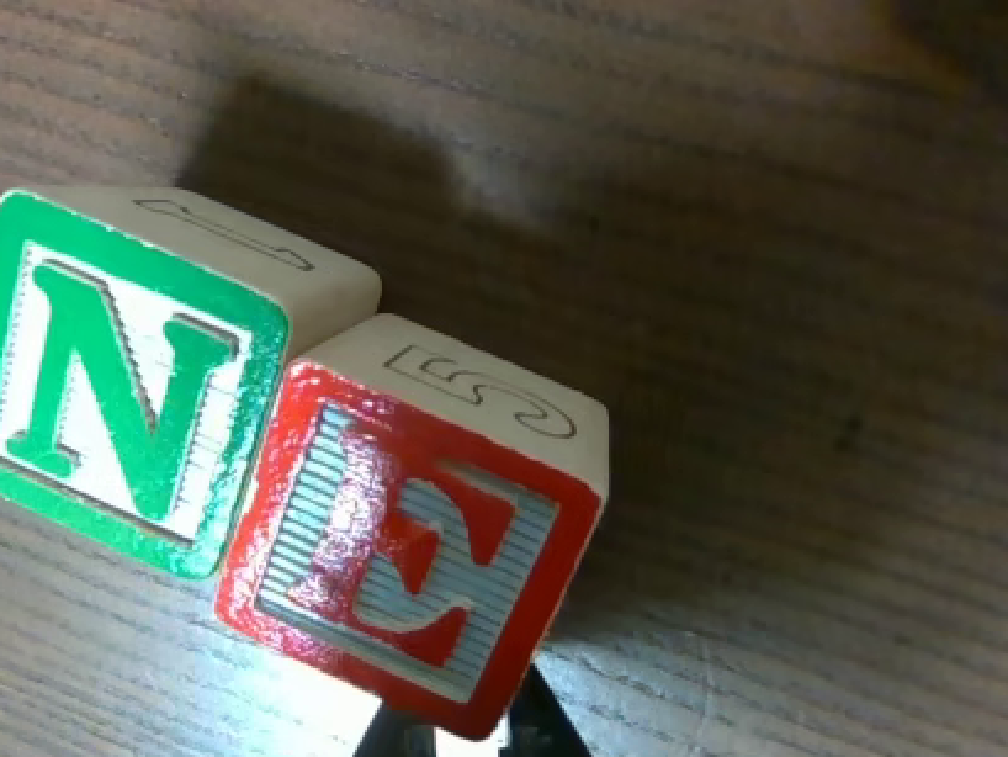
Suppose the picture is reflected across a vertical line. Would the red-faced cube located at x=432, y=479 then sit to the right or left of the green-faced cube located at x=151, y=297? left
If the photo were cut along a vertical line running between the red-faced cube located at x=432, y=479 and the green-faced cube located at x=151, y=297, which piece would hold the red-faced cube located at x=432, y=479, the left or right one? right
